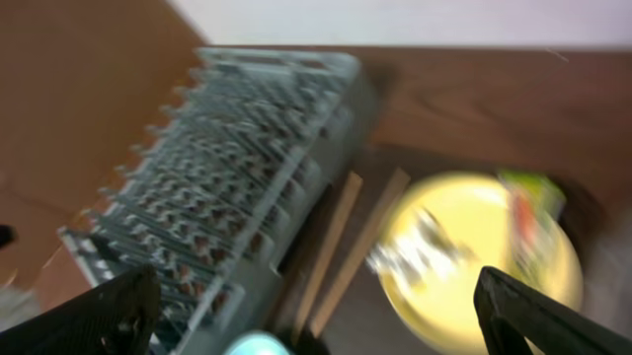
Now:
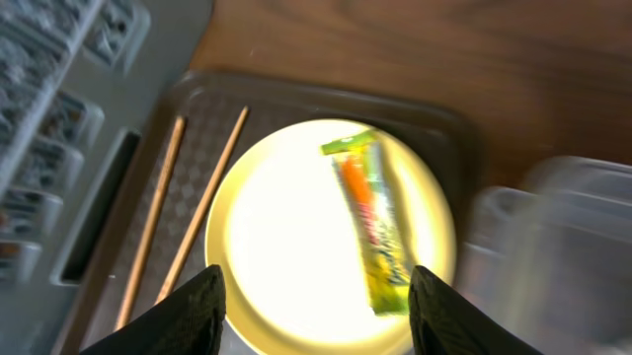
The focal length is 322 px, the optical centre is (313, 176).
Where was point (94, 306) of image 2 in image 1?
[290, 294]
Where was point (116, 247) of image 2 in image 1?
[308, 256]
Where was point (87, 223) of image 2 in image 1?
[295, 236]
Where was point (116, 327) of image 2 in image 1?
[303, 314]
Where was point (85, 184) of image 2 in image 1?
[300, 211]
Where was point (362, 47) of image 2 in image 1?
[499, 134]
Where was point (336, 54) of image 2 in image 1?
[477, 138]
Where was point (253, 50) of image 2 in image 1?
[412, 133]
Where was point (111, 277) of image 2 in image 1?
[302, 276]
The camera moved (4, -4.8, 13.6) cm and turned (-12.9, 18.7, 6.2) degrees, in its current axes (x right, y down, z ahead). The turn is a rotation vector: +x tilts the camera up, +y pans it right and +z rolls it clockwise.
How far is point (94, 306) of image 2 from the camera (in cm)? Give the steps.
In image 1: (290, 294)
Lens distortion: small
Without the rotation = (290, 294) rotated by (12.9, -18.7, -6.2) degrees = (192, 229)
Disparity in x = 192 - 94 = 98 px
Pixels from centre = 192 - 313 = -121 px
Depth = (focal length * move right - pixels from centre * move ahead) / disparity = (322 * 4 - (-121) * 13.6) / 98 = (1288 - (-1645.6)) / 98 = 2933.6 / 98 = 29.9 cm
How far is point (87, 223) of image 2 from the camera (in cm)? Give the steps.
In image 1: (295, 236)
Lens distortion: small
Without the rotation = (295, 236) rotated by (12.9, -18.7, -6.2) degrees = (188, 172)
Disparity in x = 188 - 87 = 101 px
Pixels from centre = 188 - 313 = -125 px
Depth = (focal length * move right - pixels from centre * move ahead) / disparity = (322 * 4 - (-125) * 13.6) / 101 = (1288 - (-1700)) / 101 = 2988 / 101 = 29.6 cm
